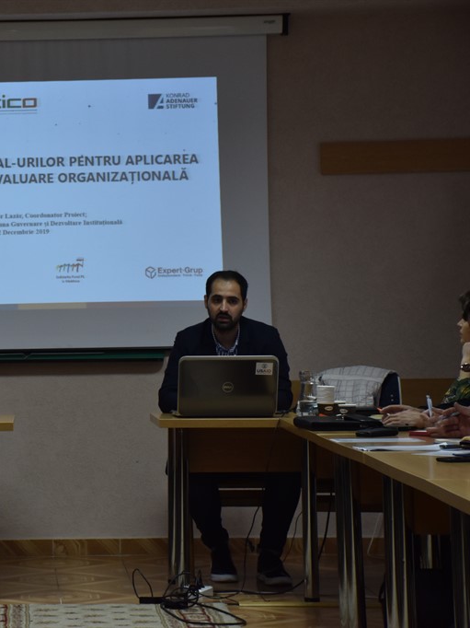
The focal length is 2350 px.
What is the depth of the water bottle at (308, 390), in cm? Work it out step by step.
Edge pixels: (307, 371), (307, 416)
Physical size ≈ 18.8 cm
Size in pixels = 416 - 371 = 45 px
Distance from the camera = focal length · physical size / size in pixels = 2350 · 18.8 / 45 = 981.8 cm
